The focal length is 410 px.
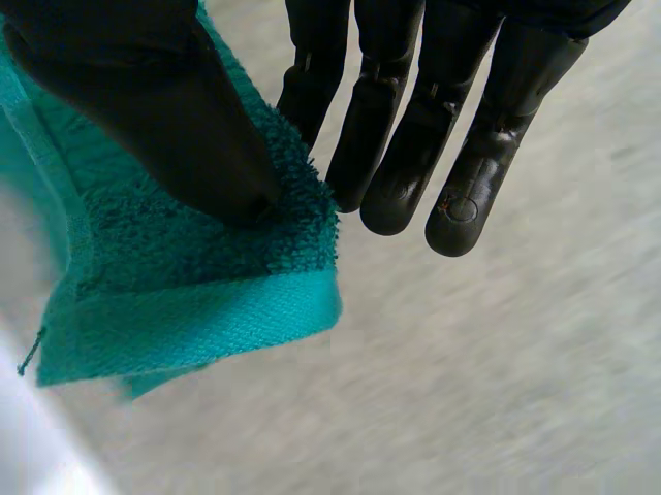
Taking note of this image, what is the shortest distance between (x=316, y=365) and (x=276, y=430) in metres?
0.10

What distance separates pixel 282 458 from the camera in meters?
0.55

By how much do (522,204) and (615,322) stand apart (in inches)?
8.62

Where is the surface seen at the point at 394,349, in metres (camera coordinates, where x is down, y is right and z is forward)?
(0.143, 0.091, 0.555)

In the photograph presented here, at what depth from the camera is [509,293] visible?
1.856 feet

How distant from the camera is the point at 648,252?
0.58m

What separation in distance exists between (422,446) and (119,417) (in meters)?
0.41

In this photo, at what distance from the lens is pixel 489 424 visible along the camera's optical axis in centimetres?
56.8

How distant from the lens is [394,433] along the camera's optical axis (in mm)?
557

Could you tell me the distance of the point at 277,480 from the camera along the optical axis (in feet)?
1.79

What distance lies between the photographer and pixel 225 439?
540 millimetres

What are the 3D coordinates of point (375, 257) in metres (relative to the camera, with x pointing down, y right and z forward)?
(0.018, 0.065, 0.551)

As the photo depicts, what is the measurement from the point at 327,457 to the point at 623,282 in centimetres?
48.4

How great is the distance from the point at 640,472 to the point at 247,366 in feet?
1.93

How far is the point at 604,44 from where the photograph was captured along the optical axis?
56.2 cm

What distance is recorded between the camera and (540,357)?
1.873ft

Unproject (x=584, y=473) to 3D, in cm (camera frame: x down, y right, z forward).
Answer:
(33.1, 37.0, 58.0)

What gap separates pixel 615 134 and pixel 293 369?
55.5cm
